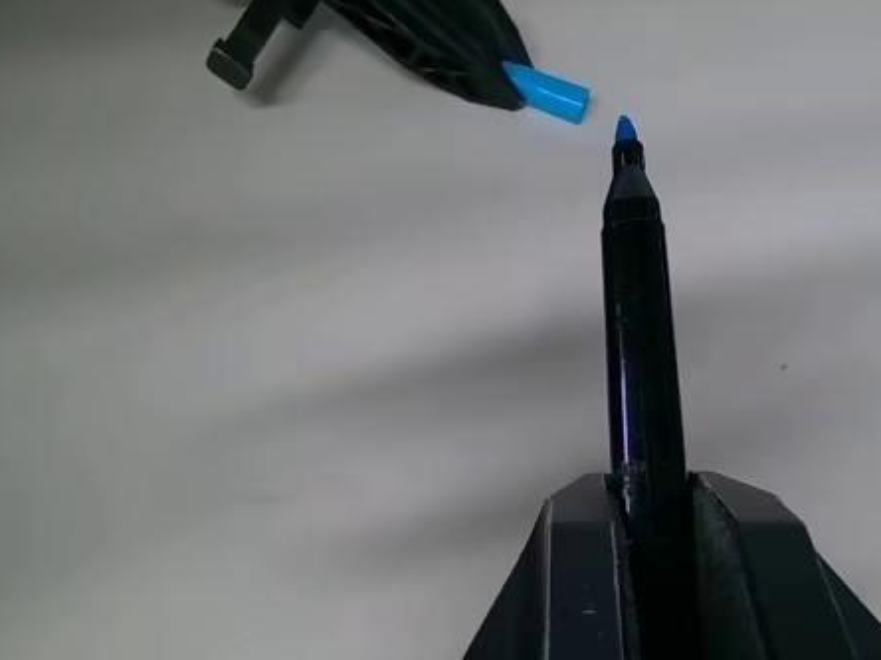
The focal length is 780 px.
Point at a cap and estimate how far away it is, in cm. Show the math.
Pixel: (547, 90)
Edges: (514, 82), (586, 108)
Apparent span = √((586 - 514)² + (108 - 82)²) = 77 px
Actual span ≈ 2.7 cm
Distance = focal length × actual span / apparent span = 780 × 2.7 / 77 = 27.4 cm
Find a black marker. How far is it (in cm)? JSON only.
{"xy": [640, 314], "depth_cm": 10.5}
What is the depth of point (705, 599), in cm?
8.3
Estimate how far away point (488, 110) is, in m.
0.281
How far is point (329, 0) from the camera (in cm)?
26.3
